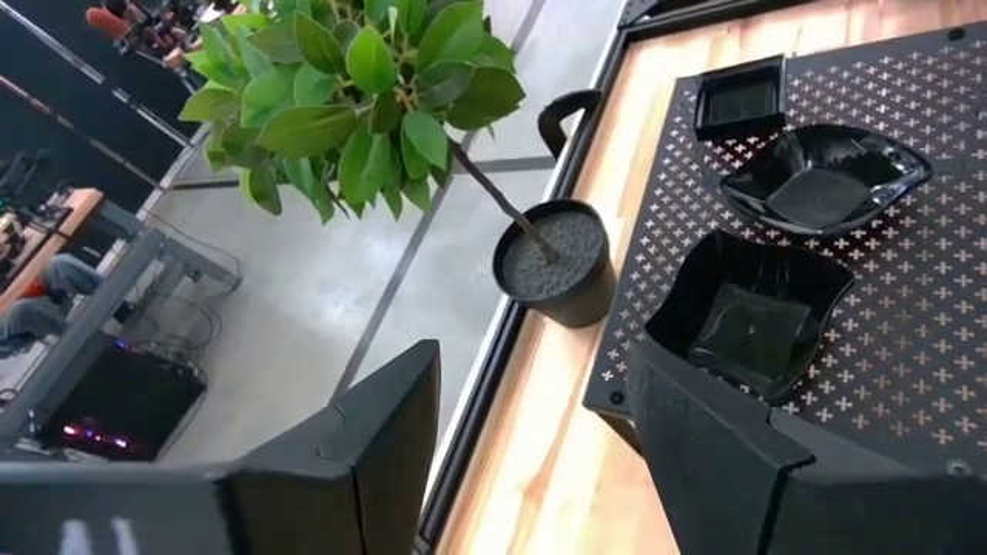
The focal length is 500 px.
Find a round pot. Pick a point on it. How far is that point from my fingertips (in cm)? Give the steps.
Where the fingertips would meet: pixel (543, 368), depth ≈ 11.0 cm
Round pot: pixel (563, 287), depth ≈ 47.3 cm
Forward = object depth − fingertip depth = 47.3 − 11.0 = 36.3 cm
Right of the fingertips ≈ 5.3 cm
Down from the fingertips ≈ -1.3 cm
Total distance = √(forward² + right² + down²) = √(36.3² + 5.3² + (-1.3)²) = 36.7 cm
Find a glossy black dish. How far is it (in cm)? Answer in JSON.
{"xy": [737, 321], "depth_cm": 31.4}
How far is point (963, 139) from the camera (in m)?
0.306
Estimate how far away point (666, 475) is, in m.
0.087
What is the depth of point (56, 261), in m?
2.461
